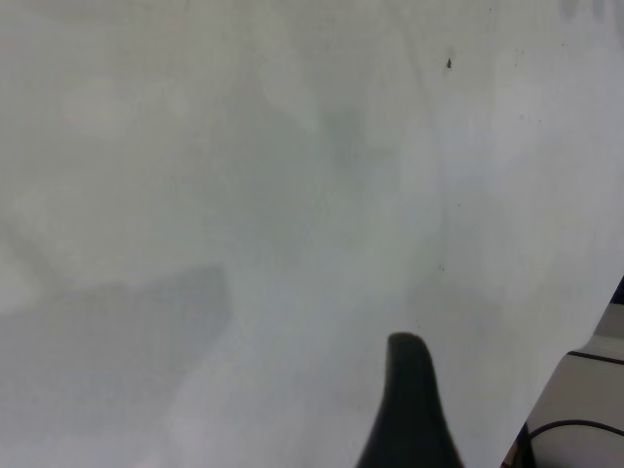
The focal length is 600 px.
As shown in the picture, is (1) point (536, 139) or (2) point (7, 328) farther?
(1) point (536, 139)

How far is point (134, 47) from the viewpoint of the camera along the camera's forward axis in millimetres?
169

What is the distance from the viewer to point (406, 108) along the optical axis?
0.267 meters

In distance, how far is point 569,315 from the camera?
1.436 ft

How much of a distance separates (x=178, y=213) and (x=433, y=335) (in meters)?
0.163

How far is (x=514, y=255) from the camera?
36.2cm

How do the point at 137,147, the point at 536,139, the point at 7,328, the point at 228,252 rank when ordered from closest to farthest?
the point at 7,328
the point at 137,147
the point at 228,252
the point at 536,139

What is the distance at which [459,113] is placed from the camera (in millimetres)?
301

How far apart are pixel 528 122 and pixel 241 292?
9.31 inches

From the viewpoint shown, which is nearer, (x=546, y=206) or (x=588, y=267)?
(x=546, y=206)

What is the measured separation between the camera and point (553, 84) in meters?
0.383

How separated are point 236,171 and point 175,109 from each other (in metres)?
0.029

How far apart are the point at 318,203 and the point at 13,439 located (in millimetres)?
127

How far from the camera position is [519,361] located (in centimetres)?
37.8

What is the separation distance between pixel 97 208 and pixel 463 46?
20.8 centimetres

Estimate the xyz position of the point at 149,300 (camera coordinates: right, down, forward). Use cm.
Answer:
(-5.0, 1.8, 17.8)

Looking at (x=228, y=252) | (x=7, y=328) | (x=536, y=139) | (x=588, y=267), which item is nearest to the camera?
(x=7, y=328)

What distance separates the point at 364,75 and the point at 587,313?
31.6 centimetres

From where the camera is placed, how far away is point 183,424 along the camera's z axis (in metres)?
0.191

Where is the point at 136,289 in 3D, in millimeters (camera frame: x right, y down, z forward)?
(-53, 14, 175)

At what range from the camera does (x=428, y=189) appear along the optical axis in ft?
0.936

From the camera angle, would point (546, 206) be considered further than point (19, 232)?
Yes

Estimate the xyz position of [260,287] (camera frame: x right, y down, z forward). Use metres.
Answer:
(-0.020, 0.016, 0.211)
